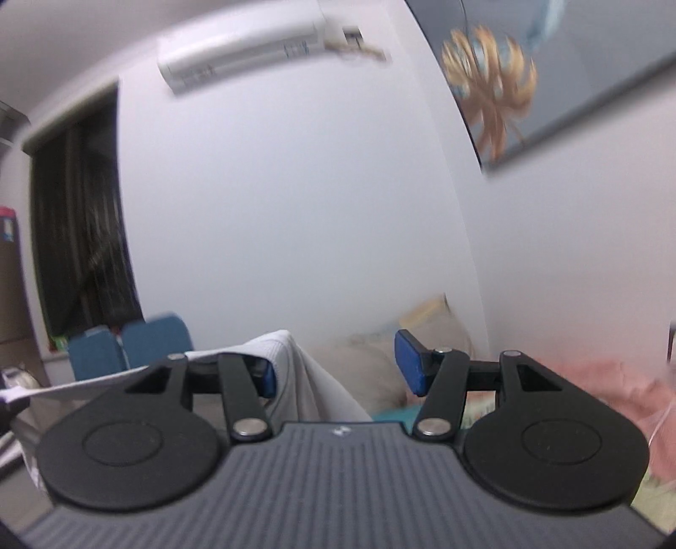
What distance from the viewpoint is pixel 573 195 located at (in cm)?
65.3

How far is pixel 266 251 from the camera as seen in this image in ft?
4.242

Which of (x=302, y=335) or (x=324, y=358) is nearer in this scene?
(x=324, y=358)

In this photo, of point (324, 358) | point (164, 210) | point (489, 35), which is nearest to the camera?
point (489, 35)

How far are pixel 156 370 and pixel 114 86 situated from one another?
6.692ft

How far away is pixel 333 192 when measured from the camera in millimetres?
1317

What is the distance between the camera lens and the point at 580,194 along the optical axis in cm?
62.7

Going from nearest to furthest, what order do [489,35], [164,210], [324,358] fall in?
[489,35] < [324,358] < [164,210]

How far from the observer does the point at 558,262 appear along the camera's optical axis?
78.1 centimetres

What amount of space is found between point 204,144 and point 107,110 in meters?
0.837

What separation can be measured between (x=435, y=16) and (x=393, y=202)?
0.829 m

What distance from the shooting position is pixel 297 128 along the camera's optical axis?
131.6 centimetres

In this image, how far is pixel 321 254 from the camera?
4.281 feet

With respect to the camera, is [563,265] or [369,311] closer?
[563,265]

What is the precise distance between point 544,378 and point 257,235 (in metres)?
1.302

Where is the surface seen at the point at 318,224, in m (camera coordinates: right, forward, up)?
(-0.106, 1.309, 0.159)

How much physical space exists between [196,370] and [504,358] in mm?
91

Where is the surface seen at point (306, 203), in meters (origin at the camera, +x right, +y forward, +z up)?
(-0.159, 1.309, 0.248)

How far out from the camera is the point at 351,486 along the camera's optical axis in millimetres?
42

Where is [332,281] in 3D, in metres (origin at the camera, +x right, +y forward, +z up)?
(-0.047, 1.302, -0.077)

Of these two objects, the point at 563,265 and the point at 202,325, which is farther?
the point at 202,325

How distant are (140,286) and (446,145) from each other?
5.109 ft

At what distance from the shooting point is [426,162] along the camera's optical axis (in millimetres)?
1344
